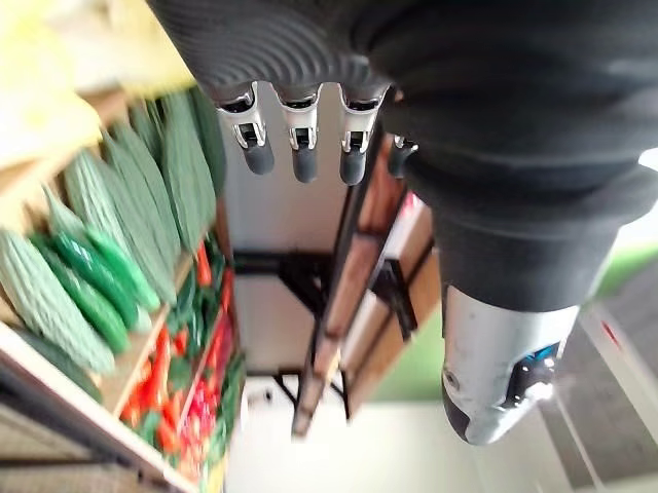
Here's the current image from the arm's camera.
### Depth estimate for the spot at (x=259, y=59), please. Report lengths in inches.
About 3 in from the camera.

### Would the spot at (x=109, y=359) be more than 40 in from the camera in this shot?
No

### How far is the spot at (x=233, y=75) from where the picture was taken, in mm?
Close to 87 mm.

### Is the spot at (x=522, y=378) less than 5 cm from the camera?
No

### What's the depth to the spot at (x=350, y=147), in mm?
169 mm or so.

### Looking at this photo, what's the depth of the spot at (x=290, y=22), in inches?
It's about 3 in away.

